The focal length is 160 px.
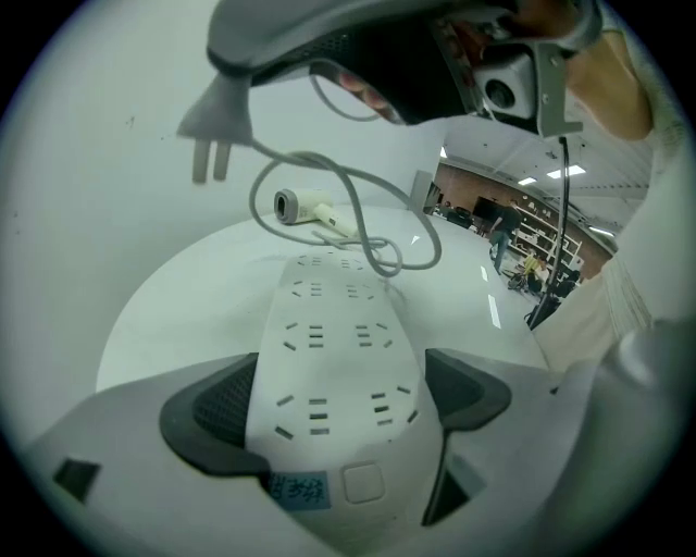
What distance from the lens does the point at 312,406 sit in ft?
0.188

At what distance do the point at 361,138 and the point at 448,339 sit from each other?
686 millimetres

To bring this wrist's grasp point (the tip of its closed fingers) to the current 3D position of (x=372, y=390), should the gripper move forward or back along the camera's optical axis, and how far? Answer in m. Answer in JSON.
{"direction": "back", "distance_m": 0.044}

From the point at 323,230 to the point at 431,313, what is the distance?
0.247m

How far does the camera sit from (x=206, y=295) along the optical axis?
0.438 feet

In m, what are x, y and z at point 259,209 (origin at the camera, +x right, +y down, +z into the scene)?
(-0.207, -0.162, 0.349)

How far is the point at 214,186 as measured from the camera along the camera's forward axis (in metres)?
0.246

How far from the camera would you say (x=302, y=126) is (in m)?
0.323

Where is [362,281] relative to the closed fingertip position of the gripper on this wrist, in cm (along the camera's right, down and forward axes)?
(0.4, -5.0, 0.9)

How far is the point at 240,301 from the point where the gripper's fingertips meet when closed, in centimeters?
11.5

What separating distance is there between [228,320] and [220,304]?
2.4cm

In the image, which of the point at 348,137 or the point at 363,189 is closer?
the point at 348,137

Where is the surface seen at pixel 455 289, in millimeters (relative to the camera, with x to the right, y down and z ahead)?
(159, 19, 213)

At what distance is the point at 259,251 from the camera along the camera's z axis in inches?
8.55

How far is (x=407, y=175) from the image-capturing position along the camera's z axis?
1026 millimetres

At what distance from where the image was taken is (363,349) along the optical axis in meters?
0.082

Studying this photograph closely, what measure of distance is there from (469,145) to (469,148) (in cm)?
11.0

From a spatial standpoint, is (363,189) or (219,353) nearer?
(219,353)

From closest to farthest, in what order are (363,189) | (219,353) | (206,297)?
(219,353) < (206,297) < (363,189)

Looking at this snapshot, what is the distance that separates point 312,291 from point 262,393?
6.6cm

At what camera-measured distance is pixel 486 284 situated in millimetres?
250

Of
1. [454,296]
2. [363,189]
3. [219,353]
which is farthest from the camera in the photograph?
[363,189]

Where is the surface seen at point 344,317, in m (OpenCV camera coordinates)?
(-0.001, 0.024, 0.096)

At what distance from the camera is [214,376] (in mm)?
48

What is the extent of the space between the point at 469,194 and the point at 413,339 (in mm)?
4920

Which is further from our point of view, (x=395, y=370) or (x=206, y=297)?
(x=206, y=297)

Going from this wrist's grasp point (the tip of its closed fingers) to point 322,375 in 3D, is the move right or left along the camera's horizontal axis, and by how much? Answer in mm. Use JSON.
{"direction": "left", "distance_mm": 19}
